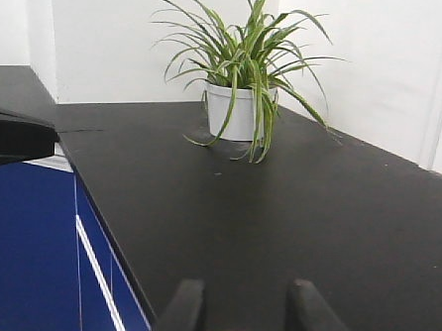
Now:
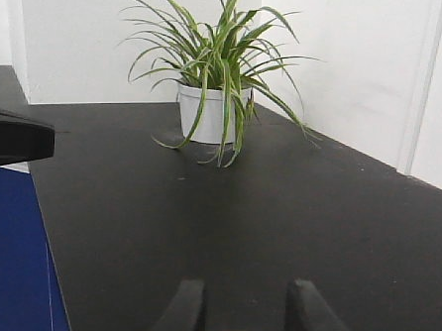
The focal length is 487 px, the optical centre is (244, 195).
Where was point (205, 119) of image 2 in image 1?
[234, 117]
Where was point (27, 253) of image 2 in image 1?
[58, 247]
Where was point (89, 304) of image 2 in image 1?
[159, 285]
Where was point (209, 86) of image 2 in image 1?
[238, 86]
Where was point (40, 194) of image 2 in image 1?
[89, 187]
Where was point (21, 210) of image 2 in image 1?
[53, 205]
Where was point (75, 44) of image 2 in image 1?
[103, 45]
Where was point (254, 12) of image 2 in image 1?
[285, 15]
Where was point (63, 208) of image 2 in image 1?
[114, 200]
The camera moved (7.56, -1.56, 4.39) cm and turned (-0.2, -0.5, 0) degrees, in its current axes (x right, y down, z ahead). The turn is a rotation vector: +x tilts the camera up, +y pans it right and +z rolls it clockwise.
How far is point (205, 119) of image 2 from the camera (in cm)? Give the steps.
Same point in image 1: (234, 117)
Lens distortion: small
Corrected for the turn = (234, 117) rotated by (0.2, 0.5, 0) degrees = (238, 115)
Parallax in x = 238 − 205 = 33 px
Pixels from centre = 238 − 244 = -6 px
Depth = (focal length × move right − pixels from centre × move ahead) ÷ parallax = (487 × 7.56 − (-6) × 4.39) ÷ 33 = (3681.72 − (-26.34)) ÷ 33 = 3708.06 ÷ 33 = 112.4 cm
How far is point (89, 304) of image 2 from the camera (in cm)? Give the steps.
Same point in image 1: (159, 285)
Lens distortion: small
Corrected for the turn = (159, 285) rotated by (0.2, 0.5, 0) degrees = (163, 283)
Parallax in x = 163 − 89 = 74 px
Pixels from centre = 163 − 244 = -81 px
Depth = (focal length × move right − pixels from centre × move ahead) ÷ parallax = (487 × 7.56 − (-81) × 4.39) ÷ 74 = (3681.72 − (-355.59)) ÷ 74 = 4037.31 ÷ 74 = 54.6 cm
